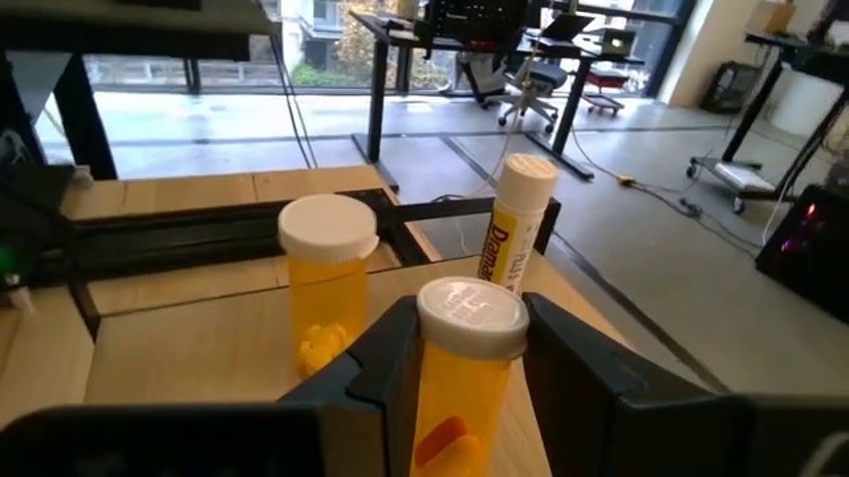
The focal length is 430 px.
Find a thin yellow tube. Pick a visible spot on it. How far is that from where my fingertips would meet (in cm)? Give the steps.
Where the fingertips would meet: pixel (474, 312), depth ~ 10.9 cm
Thin yellow tube: pixel (516, 219), depth ~ 14.6 cm
Forward = object depth - fingertip depth = 14.6 - 10.9 = 3.7 cm
Right of the fingertips ~ 1.8 cm
Down from the fingertips ~ -2.5 cm
Total distance = sqrt(forward**2 + right**2 + down**2) = sqrt(3.7**2 + 1.8**2 + (-2.5)**2) = 4.8 cm
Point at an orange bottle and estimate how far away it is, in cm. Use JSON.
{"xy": [328, 284], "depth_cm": 12.3}
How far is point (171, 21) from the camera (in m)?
0.603
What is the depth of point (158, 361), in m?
0.143
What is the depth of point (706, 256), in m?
2.249
